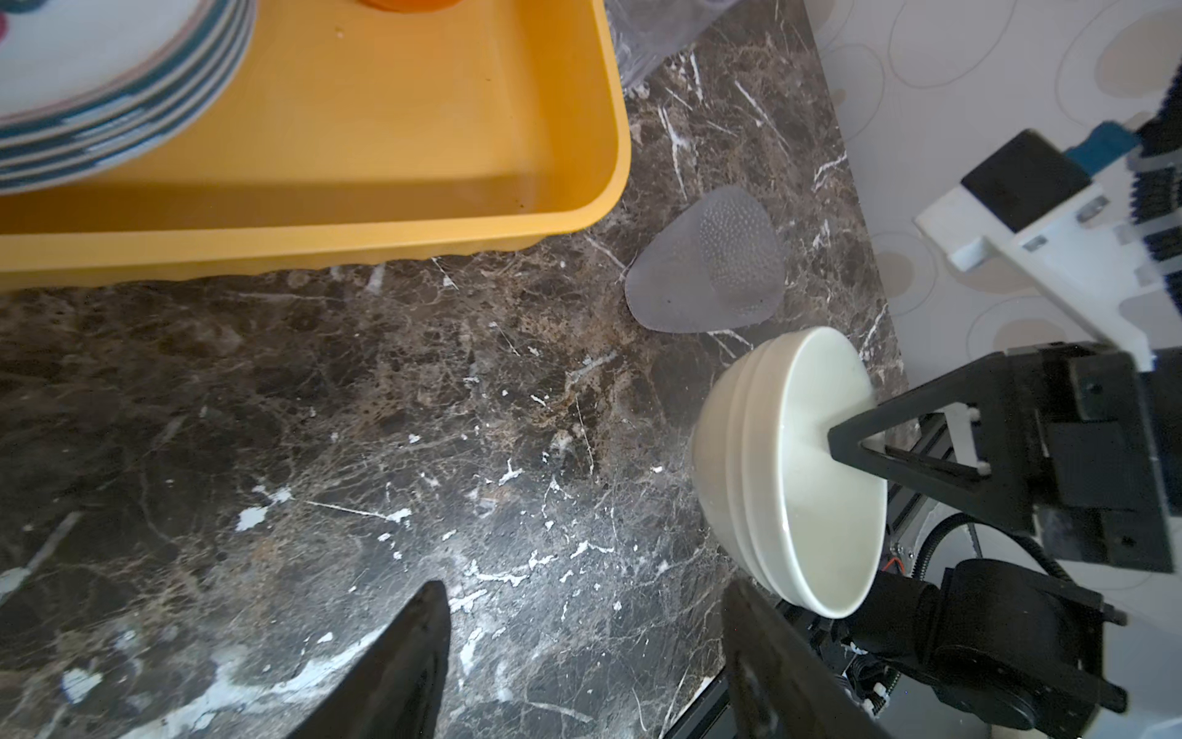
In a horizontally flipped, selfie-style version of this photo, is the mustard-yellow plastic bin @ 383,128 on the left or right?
Right
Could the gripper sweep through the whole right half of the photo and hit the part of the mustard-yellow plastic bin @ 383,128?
No
